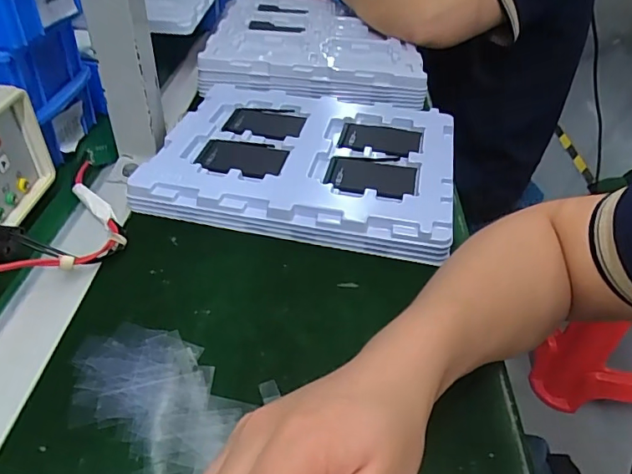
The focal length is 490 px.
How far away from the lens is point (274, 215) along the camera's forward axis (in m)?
0.403

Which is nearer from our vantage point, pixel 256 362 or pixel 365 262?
pixel 256 362

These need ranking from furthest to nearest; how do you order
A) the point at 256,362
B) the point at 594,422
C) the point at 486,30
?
the point at 594,422
the point at 486,30
the point at 256,362

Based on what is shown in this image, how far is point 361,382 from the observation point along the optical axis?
207mm

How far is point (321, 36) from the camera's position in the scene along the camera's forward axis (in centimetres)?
67.8

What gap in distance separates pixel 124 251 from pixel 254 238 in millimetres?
105

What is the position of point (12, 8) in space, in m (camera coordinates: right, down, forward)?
(-0.223, -0.168, 0.356)

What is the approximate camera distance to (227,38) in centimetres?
62.3

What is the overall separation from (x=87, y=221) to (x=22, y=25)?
15.8cm

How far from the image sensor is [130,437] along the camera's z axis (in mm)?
280

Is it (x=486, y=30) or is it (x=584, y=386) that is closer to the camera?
(x=486, y=30)

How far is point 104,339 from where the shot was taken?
32.8 centimetres

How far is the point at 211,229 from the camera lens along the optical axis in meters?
0.421

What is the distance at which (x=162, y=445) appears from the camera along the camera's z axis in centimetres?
27.8

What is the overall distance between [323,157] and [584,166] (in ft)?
5.520

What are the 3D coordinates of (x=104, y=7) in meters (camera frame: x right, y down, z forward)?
(-0.170, -0.184, 0.389)

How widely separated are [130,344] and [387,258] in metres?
0.206

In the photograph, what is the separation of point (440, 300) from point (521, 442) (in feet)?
0.331

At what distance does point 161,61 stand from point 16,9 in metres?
0.358

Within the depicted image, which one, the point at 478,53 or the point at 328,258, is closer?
the point at 328,258

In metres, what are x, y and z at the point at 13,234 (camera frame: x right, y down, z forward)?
(-0.216, -0.002, 0.346)

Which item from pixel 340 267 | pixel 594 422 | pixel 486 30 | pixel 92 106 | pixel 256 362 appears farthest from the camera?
pixel 594 422

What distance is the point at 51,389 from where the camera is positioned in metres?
0.301
